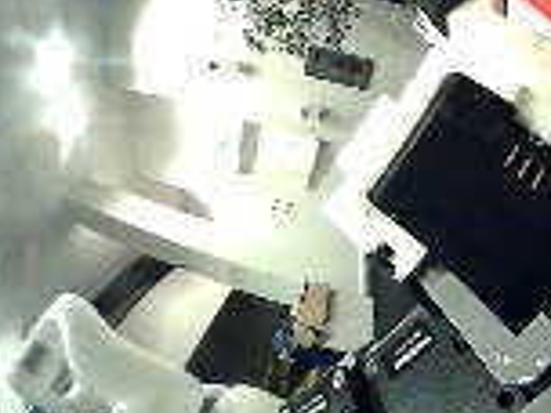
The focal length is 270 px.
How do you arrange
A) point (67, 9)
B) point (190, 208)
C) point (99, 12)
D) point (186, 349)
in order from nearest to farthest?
1. point (67, 9)
2. point (99, 12)
3. point (186, 349)
4. point (190, 208)

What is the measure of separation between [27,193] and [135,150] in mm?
1930

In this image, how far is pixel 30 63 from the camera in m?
2.258

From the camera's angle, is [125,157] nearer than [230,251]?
No

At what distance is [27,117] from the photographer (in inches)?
97.58

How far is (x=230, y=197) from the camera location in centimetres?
434.3

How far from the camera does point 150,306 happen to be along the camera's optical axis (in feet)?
14.217

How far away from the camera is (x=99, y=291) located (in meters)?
4.388

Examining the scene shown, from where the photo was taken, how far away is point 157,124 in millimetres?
3937

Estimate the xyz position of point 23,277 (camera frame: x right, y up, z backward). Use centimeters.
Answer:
(-345.2, -102.4, -284.9)

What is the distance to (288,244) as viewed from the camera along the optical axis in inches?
132.86

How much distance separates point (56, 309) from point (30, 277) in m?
4.201

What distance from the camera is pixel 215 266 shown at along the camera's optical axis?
3.235 metres

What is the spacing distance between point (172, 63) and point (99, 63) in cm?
124.3

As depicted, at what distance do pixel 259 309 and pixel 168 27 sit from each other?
15.019 feet

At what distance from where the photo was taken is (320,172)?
3.817 m

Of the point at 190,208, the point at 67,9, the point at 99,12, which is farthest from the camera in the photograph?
the point at 190,208

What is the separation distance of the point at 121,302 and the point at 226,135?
3.597 metres

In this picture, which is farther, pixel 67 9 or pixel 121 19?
pixel 121 19

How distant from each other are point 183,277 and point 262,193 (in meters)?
2.294

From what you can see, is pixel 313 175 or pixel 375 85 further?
pixel 313 175

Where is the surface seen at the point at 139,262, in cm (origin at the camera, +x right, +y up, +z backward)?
(-282.8, -119.9, -533.8)

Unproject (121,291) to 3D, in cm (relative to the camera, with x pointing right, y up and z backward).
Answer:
(-293.1, -166.1, -472.4)
